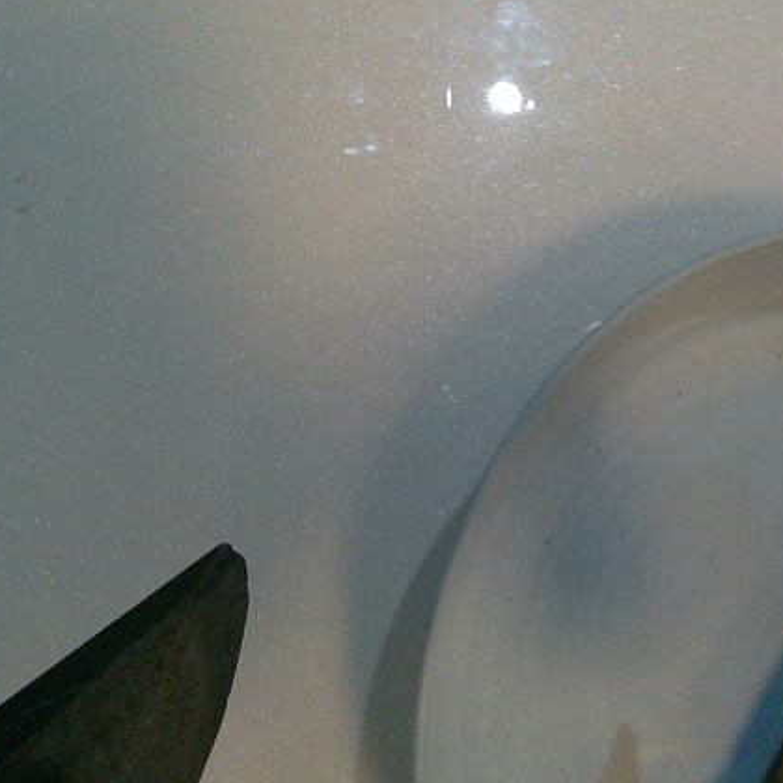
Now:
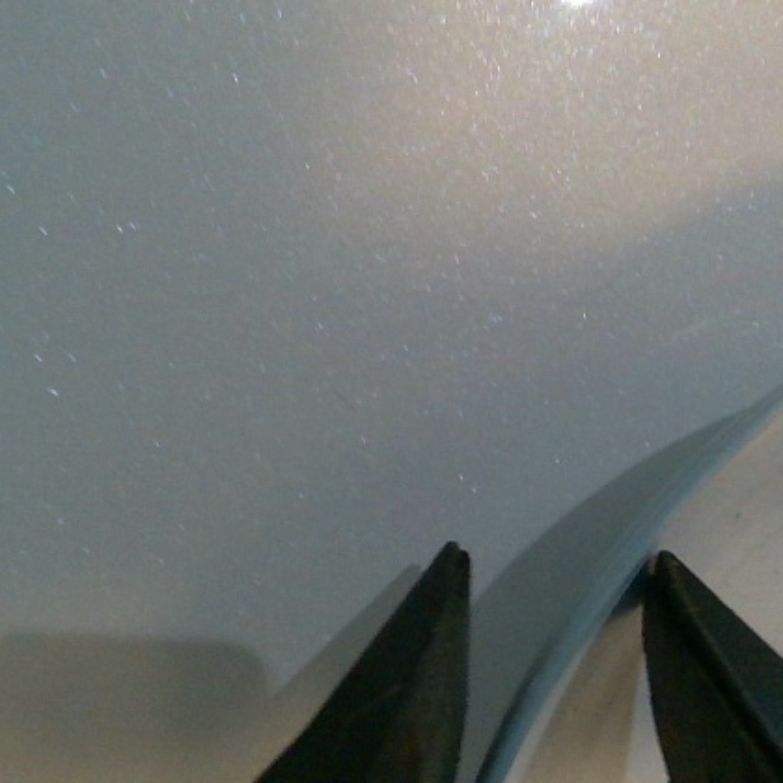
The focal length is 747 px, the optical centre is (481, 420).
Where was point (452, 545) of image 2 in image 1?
on the gripper
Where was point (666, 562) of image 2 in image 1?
on the gripper
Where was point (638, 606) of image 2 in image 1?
on the gripper
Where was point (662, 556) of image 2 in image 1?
on the gripper
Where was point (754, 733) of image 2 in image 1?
on the gripper
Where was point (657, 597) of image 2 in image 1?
on the gripper
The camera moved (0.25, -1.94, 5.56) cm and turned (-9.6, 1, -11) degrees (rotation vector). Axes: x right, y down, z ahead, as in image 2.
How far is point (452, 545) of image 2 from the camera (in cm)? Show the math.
Match in image 1: it moves with the camera, so can't triangulate
Estimated depth ≈ 9.8 cm
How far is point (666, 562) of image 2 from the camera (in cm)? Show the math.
Match in image 1: it moves with the camera, so can't triangulate
Estimated depth ≈ 9.1 cm
